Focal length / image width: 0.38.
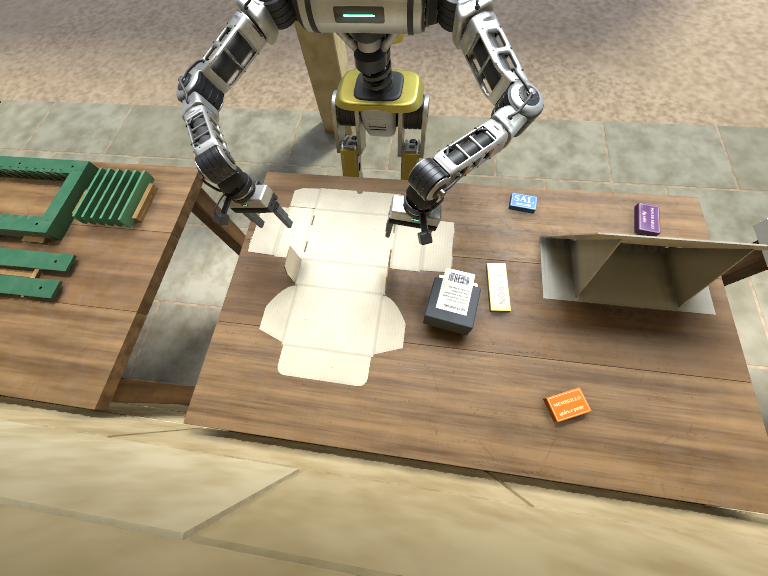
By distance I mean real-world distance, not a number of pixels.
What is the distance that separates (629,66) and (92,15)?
477.2 cm

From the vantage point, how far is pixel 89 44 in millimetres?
2792

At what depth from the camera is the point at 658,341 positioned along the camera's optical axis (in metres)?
0.77

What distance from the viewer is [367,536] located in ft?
1.02

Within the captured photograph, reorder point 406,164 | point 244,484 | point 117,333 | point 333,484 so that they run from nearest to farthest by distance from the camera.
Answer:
point 244,484 → point 333,484 → point 117,333 → point 406,164

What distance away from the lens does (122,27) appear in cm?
285.9

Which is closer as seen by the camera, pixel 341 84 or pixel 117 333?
pixel 117 333

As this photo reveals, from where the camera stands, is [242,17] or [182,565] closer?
[182,565]

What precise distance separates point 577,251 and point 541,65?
7.411 ft

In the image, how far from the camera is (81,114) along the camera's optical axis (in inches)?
96.14

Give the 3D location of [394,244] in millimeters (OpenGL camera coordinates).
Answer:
(31, 130, -917)

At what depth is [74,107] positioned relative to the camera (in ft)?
8.13

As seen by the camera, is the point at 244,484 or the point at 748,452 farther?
the point at 748,452

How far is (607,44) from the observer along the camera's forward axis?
2352mm

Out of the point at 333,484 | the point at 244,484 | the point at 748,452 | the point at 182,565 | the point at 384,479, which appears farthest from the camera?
the point at 748,452

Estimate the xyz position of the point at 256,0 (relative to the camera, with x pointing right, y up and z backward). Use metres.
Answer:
(-0.300, 0.676, -0.723)

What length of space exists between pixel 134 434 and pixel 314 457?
39.4 cm

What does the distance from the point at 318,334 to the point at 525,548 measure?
2.020 feet

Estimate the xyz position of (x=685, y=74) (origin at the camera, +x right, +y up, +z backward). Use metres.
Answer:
(2.143, 1.517, -2.186)

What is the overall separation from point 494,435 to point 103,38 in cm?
438.8

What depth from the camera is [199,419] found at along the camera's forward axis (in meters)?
0.77

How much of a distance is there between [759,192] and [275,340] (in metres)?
2.77

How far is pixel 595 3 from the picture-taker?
2544 mm
